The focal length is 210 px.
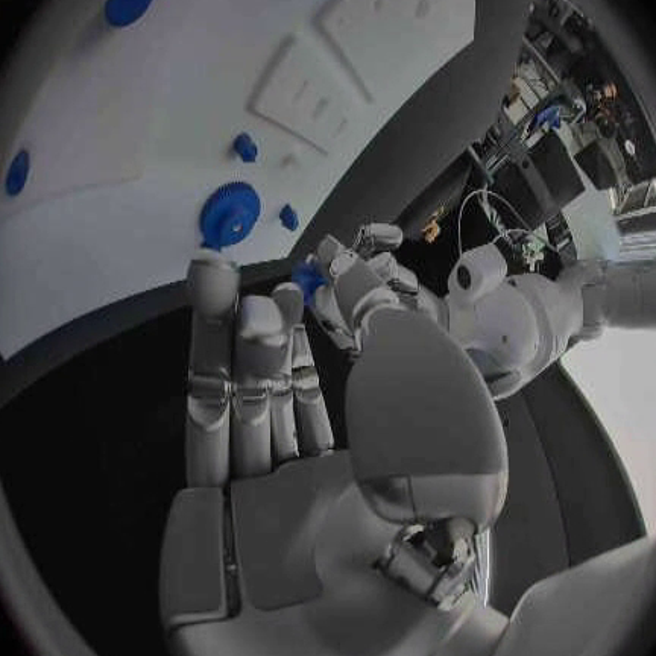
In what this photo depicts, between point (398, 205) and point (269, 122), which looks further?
point (398, 205)

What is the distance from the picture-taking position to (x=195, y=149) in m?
0.105

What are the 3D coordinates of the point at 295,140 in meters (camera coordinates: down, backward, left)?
(-0.138, -0.158, 0.031)

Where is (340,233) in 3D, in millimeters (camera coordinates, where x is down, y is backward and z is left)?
(-163, -422, -27)

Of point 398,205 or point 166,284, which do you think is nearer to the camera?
point 166,284

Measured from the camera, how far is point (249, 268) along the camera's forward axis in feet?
0.966

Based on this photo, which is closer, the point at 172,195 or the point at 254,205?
the point at 172,195

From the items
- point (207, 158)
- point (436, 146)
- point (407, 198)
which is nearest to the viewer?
point (207, 158)

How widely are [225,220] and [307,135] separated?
9.6 centimetres

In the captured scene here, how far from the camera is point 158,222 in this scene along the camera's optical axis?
0.124m

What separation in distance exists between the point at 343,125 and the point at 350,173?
0.093 metres

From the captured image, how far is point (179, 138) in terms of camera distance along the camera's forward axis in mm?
90

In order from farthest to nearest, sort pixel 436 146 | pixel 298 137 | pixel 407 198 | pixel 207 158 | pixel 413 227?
pixel 413 227 > pixel 407 198 > pixel 436 146 > pixel 298 137 > pixel 207 158

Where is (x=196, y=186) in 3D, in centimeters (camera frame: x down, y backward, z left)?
(-9.0, -12.8, 10.3)

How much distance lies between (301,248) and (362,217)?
0.161 metres

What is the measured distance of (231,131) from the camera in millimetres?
113

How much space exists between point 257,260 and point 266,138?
0.528ft

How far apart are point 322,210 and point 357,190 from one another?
0.072 metres

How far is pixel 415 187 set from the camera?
463mm

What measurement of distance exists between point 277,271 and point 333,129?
0.778ft

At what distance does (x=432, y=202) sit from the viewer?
111.0cm

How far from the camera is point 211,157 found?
0.119 m

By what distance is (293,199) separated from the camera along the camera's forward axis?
23.0cm
